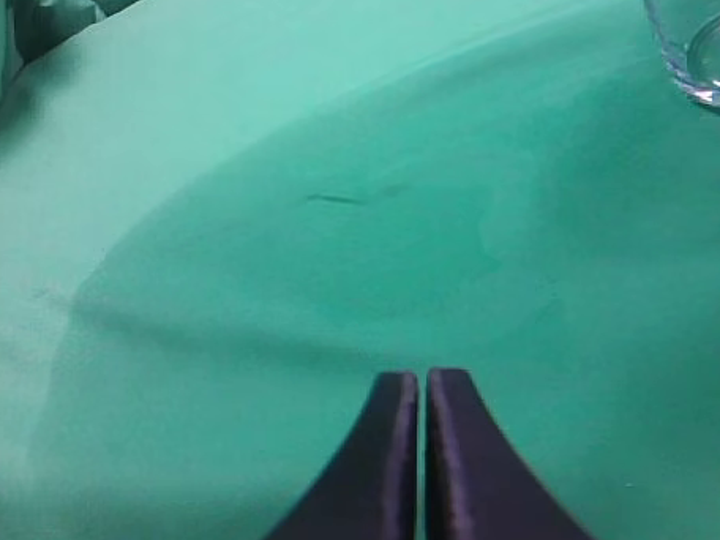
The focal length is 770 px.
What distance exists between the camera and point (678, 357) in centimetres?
24.0

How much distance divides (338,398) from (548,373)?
0.08 meters

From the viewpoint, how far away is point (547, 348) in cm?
26.4

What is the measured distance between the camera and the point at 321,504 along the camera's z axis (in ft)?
0.27

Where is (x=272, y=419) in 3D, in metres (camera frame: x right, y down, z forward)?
(-0.032, 0.055, 0.294)

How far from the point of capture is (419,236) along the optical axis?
0.33 meters

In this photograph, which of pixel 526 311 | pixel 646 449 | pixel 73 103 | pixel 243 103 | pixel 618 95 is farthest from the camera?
pixel 73 103

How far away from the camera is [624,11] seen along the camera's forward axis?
1.218 ft

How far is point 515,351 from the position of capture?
26.9cm

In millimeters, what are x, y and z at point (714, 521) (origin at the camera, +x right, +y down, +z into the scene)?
(93, 66, 205)

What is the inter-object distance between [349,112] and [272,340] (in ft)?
0.48

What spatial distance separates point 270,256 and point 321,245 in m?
0.03

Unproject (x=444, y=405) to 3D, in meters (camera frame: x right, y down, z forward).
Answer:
(0.011, 0.018, 0.104)

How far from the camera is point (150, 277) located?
389 millimetres

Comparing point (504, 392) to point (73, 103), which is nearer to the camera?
point (504, 392)

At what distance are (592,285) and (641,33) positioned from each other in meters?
0.15

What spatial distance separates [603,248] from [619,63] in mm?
113

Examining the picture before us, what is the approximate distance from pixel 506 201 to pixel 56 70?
0.44 metres

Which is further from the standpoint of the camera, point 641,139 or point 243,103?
point 243,103

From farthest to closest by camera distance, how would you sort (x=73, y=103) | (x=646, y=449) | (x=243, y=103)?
(x=73, y=103) > (x=243, y=103) > (x=646, y=449)

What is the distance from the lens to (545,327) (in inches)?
10.63

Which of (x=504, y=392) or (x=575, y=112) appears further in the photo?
(x=575, y=112)

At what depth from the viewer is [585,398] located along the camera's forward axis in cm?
24.5
